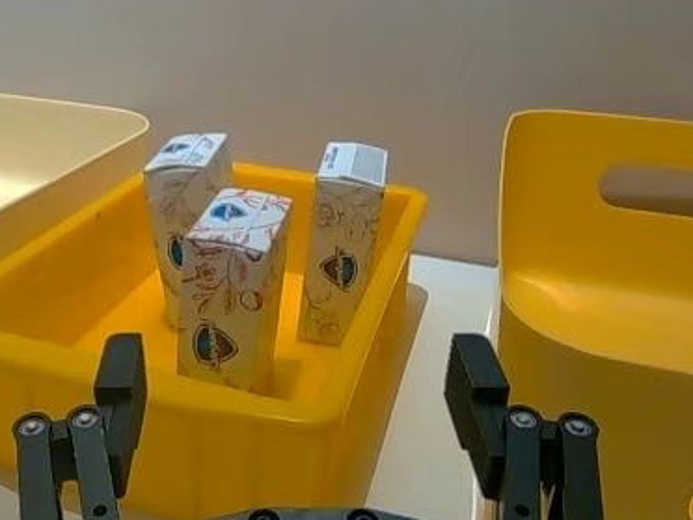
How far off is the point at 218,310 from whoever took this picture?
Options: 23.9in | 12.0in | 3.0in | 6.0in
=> 12.0in
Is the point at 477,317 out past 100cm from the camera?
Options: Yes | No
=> No
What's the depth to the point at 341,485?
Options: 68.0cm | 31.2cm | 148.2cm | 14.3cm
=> 31.2cm
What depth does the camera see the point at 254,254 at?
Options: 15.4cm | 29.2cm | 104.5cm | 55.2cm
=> 29.2cm
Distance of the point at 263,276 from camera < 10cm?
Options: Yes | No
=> No
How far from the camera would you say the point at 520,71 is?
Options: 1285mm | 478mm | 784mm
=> 478mm
